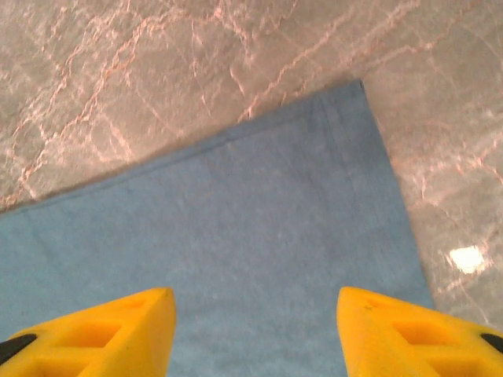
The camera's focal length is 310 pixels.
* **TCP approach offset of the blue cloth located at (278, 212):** 2 inches.
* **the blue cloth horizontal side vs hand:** Right.
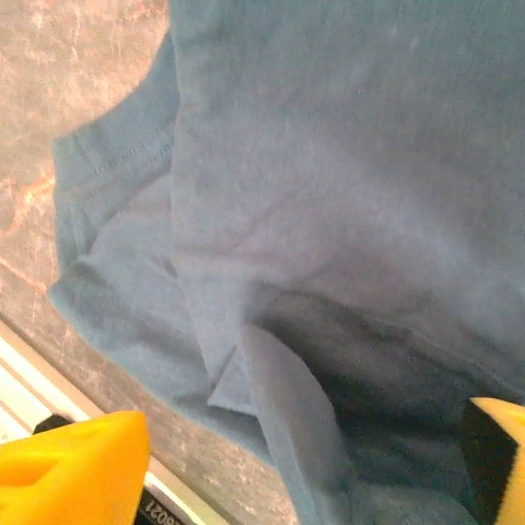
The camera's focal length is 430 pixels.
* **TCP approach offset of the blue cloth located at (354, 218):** 3 inches.
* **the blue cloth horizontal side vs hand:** Right.
